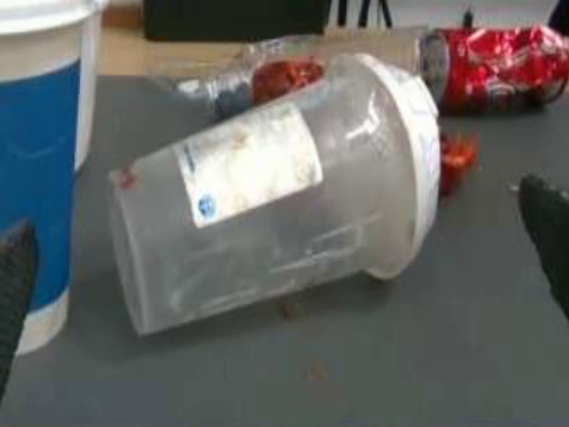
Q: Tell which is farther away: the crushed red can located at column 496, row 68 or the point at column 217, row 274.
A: The crushed red can located at column 496, row 68 is further away.
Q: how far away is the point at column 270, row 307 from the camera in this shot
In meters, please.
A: I'd estimate 0.286 meters.
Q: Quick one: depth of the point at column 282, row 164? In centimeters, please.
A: I'd say 25.0 centimeters.
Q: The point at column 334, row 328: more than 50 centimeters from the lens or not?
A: No.
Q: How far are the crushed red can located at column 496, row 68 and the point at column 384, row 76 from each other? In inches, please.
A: They're about 11.9 inches apart.
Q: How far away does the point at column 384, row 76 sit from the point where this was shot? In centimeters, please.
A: That's 27.0 centimeters.
